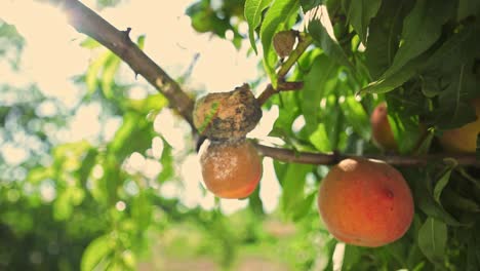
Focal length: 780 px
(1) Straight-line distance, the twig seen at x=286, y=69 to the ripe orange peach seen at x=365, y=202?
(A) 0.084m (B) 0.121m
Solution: B
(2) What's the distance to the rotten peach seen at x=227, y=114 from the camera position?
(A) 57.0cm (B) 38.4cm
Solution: A
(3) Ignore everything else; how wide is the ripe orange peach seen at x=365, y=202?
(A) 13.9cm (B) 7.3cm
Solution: B
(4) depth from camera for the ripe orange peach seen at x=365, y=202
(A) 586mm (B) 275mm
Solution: A
